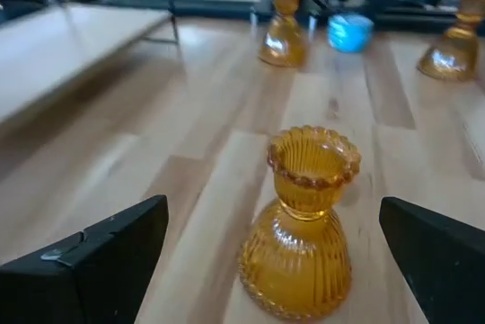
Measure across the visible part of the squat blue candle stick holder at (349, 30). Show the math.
Physical span ≈ 6.4 cm
Opposite edges: (328, 32), (371, 32)
Apparent span = 371 - 328 = 43 px
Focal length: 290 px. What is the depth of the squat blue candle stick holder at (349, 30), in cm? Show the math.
Distance from the camera = focal length × physical span / apparent span = 290 × 6.4 / 43 = 43.2 cm
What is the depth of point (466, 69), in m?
0.378
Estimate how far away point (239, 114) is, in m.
0.333
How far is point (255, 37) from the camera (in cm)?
52.6
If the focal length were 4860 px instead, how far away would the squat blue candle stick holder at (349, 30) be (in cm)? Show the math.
Distance from the camera = focal length × physical span / apparent span = 4860 × 6.4 / 43 = 723.3 cm
